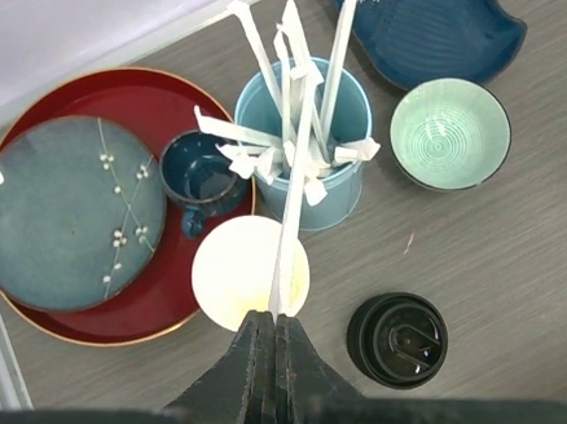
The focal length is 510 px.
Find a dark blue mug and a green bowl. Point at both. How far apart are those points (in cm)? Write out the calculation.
Dark blue mug: at (193, 172), depth ≈ 53.8 cm
Green bowl: at (451, 133), depth ≈ 50.7 cm
Offset across the image ≈ 26.5 cm
Depth offset = 53.8 − 50.7 = 3.1 cm
Total distance = √(offset across the image² + depth offset²) = √(26.5² + 3.1²) = 26.7 cm
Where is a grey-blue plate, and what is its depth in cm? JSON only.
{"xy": [71, 217], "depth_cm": 54.2}
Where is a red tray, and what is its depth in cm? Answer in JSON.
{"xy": [141, 96], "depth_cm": 57.0}
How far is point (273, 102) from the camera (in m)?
0.41
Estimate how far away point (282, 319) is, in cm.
13.6
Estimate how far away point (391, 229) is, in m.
0.52
